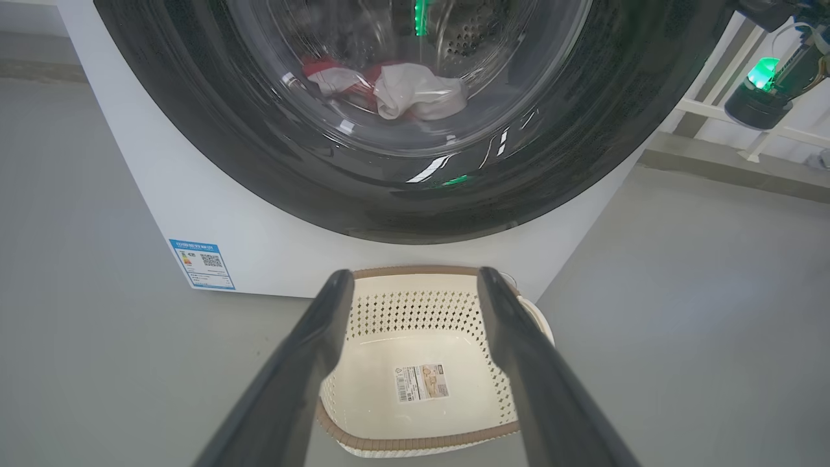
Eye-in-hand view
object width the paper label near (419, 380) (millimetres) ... 53
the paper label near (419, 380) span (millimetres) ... 81
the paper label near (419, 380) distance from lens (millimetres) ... 509
